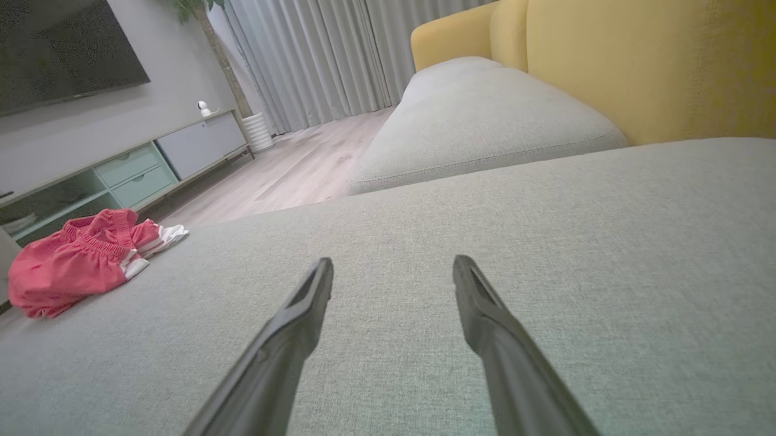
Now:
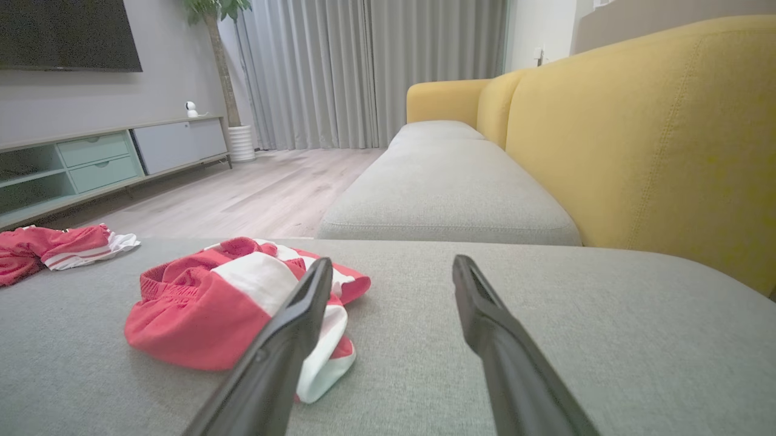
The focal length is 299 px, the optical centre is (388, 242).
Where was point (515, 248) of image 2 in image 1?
[557, 160]
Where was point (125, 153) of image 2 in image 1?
[155, 164]
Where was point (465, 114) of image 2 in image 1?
[477, 47]
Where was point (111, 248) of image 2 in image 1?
[164, 239]
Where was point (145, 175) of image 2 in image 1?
[179, 181]
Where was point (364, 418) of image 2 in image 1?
[427, 331]
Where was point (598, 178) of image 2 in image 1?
[639, 72]
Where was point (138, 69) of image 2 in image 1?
[146, 80]
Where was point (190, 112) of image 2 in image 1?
[204, 112]
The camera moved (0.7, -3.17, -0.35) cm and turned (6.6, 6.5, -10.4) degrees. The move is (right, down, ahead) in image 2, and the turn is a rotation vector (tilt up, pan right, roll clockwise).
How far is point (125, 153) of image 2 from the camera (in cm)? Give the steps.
In image 1: (155, 164)
Lens distortion: too large to triangulate
Depth by eye ≈ 190.1 cm
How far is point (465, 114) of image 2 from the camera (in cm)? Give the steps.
In image 1: (477, 47)
Lens distortion: small
Corrected for the turn = (477, 47) rotated by (-6.6, -6.5, 10.4) degrees = (465, 112)
Shift in y = 112 − 114 = -2 px, too small to triangulate
Depth by eye ≈ 258.6 cm
